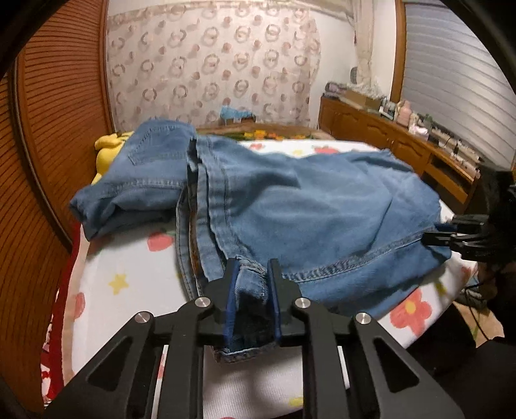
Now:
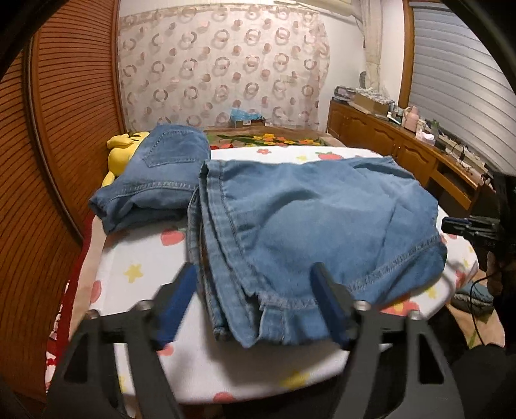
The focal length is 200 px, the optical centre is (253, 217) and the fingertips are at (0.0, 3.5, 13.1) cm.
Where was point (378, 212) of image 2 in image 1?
[376, 203]
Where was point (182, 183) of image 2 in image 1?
[169, 180]
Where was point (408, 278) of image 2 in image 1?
[406, 267]
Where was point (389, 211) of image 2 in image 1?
[386, 202]
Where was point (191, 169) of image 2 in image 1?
[179, 165]
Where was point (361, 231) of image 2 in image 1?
[357, 218]
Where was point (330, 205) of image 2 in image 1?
[325, 193]
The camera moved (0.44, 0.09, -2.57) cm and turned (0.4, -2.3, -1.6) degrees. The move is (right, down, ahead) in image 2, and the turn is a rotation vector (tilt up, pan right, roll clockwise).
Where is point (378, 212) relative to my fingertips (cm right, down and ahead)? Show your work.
In image 1: (376, 203)
Lens distortion: too large to triangulate
Depth by eye ≈ 21.9 cm
Right of the camera ≈ 15.9 cm
Down from the camera ≈ -0.6 cm
Offset = (right, down, depth) − fingertips = (15.9, -0.6, 21.9) − (0.0, 3.5, 13.1) = (15.9, -4.1, 8.8) cm
Would closing now pinch that exact spot? no
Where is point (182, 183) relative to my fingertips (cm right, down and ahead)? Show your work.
In image 1: (169, 180)
Lens distortion: small
With the camera's turn undone = (169, 180) rotated by (-0.4, 2.3, 1.6) degrees = (179, 180)
Parallax in x = 179 − 182 = -3 px, too small to triangulate
Depth by eye ≈ 23.8 cm
Right of the camera ≈ -8.9 cm
Down from the camera ≈ -4.2 cm
Offset = (right, down, depth) − fingertips = (-8.9, -4.2, 23.8) − (0.0, 3.5, 13.1) = (-8.9, -7.7, 10.7) cm
Would closing now pinch that exact spot? no
